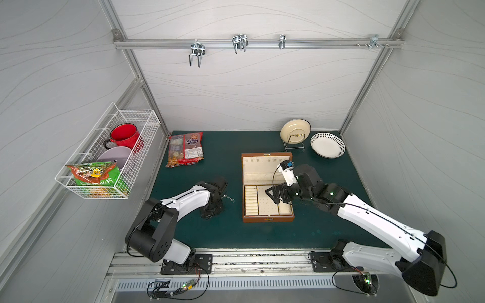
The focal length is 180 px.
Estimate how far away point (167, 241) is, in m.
0.45
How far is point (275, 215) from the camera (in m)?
0.83
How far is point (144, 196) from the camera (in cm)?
99.9
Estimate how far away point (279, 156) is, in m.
0.87
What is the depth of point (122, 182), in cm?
56.9
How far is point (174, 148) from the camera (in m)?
1.09
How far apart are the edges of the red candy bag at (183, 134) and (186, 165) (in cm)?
21.2
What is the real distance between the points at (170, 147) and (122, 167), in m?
0.53
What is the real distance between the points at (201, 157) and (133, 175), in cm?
45.9
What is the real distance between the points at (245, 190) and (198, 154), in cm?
35.6
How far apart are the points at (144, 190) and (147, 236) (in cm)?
66.9
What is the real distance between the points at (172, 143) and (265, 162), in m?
0.60
